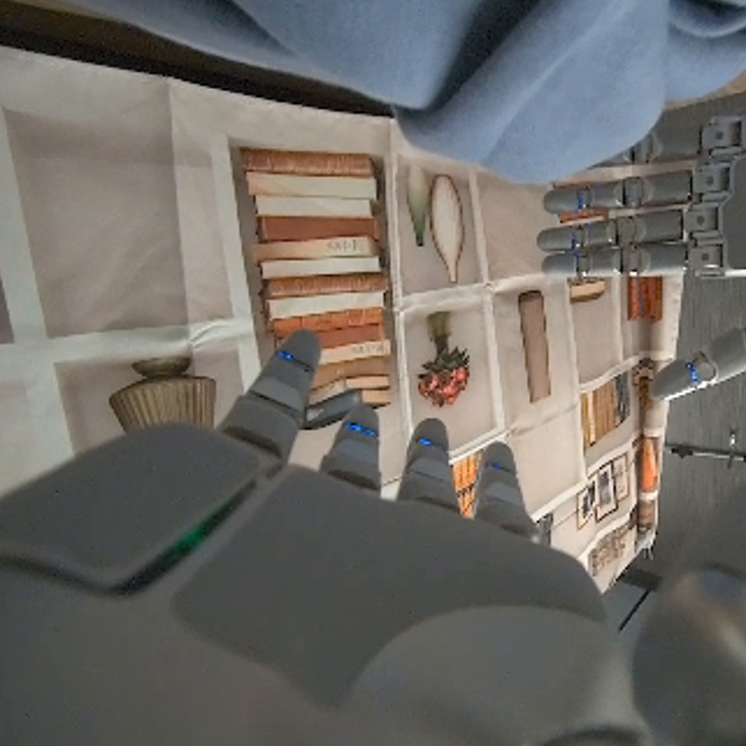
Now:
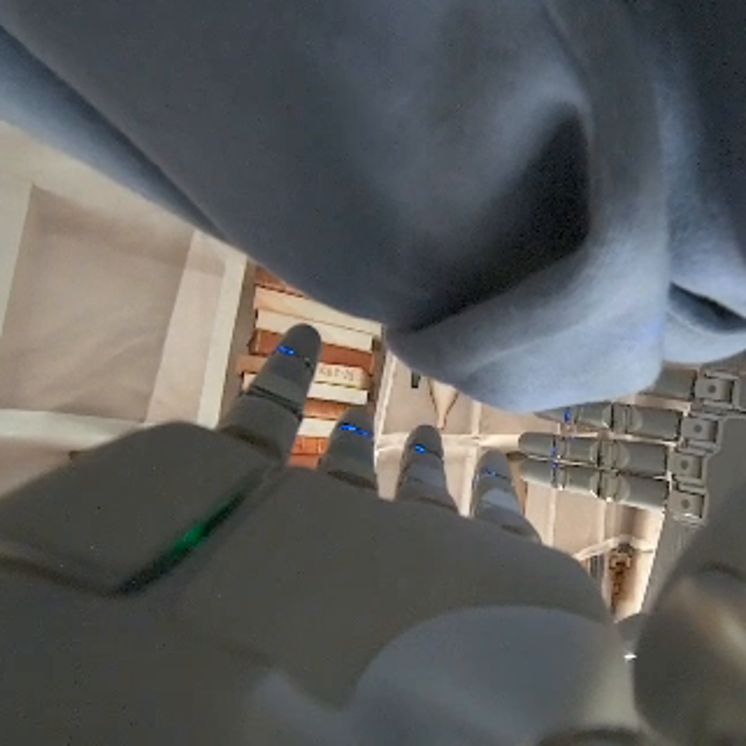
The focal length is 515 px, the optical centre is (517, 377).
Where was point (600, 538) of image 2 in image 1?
[621, 358]
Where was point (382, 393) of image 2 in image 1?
[392, 256]
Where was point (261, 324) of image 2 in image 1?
[262, 209]
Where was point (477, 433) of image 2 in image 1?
[489, 280]
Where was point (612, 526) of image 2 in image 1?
[630, 346]
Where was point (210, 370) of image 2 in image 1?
[230, 266]
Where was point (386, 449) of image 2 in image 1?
[410, 314]
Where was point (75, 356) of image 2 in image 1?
[106, 275]
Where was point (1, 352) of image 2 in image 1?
[40, 284]
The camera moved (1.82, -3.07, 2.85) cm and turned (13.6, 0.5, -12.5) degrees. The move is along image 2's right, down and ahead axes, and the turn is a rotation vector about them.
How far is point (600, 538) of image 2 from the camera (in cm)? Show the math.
Match in image 1: (621, 358)
Lens distortion: small, but non-square pixels can throw off triangulation
Depth ≈ 104.2 cm
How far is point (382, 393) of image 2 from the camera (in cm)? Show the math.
Match in image 1: (392, 256)
Lens distortion: small, but non-square pixels can throw off triangulation
Depth ≈ 57.5 cm
